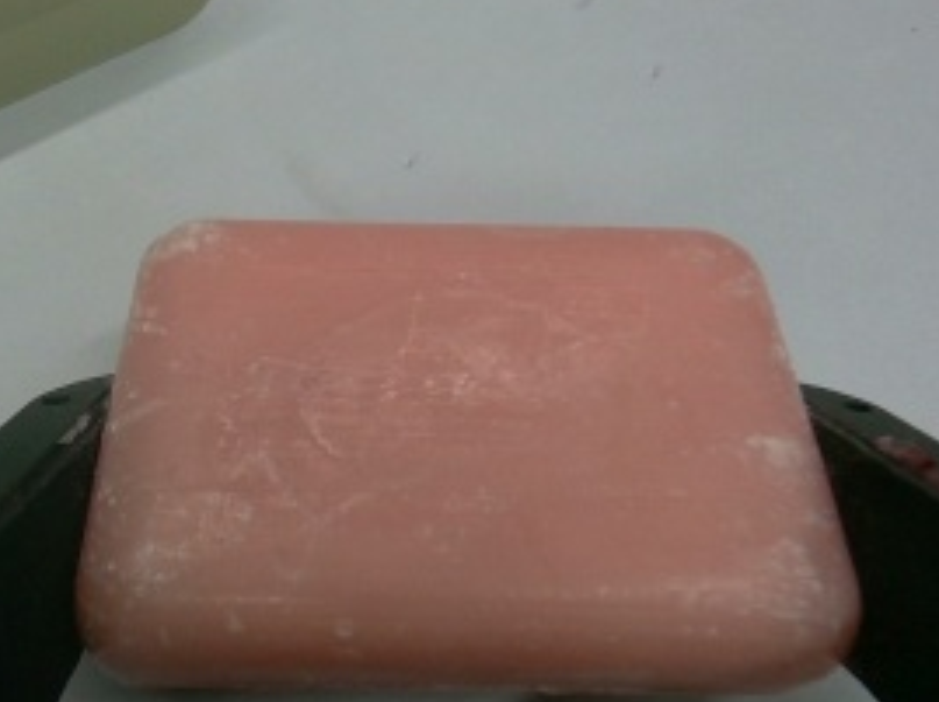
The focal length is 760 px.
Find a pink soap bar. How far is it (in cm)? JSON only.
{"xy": [462, 469], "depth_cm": 6.8}
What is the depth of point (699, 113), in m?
0.136
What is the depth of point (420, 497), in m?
0.067
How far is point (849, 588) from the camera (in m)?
0.066
